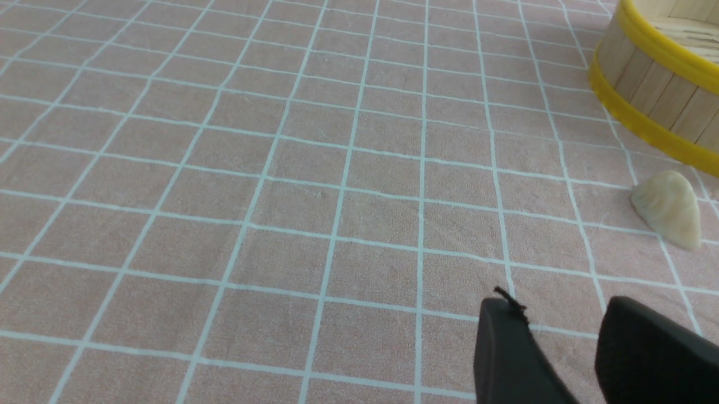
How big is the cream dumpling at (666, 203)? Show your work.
Actual span ≈ 5.1 cm
Edge pixels: (653, 177), (689, 250)
Apparent span = √((689 - 653)² + (250 - 177)²) = 81 px
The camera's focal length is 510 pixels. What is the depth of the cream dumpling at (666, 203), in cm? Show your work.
Depth = focal length · actual span / apparent span = 510 · 5.1 / 81 = 32.1 cm
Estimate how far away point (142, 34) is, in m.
0.41
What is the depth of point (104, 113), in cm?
33.1
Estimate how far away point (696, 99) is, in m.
0.34
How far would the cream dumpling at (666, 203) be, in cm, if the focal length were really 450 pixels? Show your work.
Depth = focal length · actual span / apparent span = 450 · 5.1 / 81 = 28.3 cm
